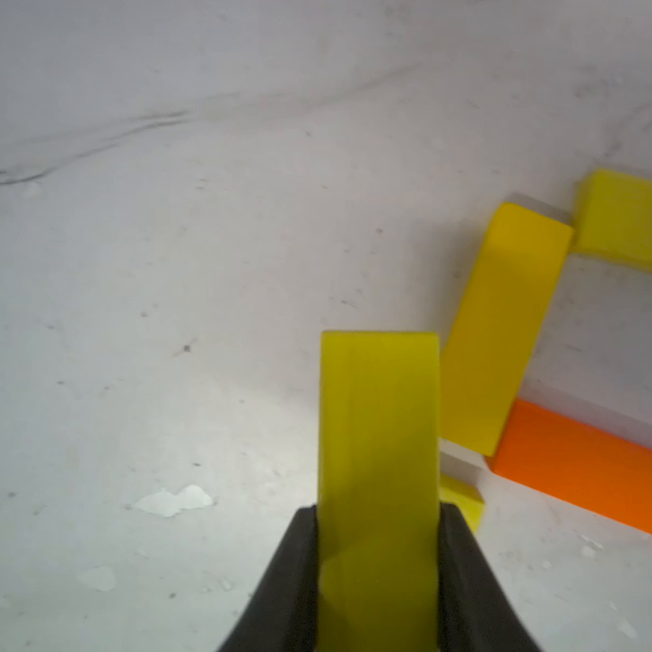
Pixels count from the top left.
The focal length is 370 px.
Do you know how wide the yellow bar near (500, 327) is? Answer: Around 3.2 cm, I'd say.
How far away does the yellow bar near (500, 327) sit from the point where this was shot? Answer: Estimated at 14.3 cm.
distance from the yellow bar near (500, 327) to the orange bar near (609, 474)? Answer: ~6.8 cm
